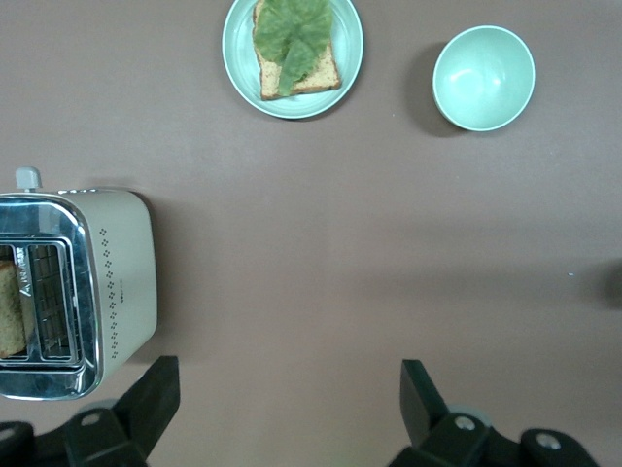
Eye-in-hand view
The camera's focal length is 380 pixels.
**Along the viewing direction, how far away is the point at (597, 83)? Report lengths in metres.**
Estimated at 0.549 metres.

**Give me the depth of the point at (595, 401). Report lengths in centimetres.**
About 62.6 centimetres from the camera.

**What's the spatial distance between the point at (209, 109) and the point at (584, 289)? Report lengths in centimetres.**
approx 65.3 centimetres

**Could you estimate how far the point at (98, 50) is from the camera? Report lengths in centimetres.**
Depth: 55.7 centimetres.

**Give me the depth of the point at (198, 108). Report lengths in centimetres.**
Maybe 56.8 centimetres.

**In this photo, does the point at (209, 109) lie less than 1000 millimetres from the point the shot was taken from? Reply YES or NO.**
YES

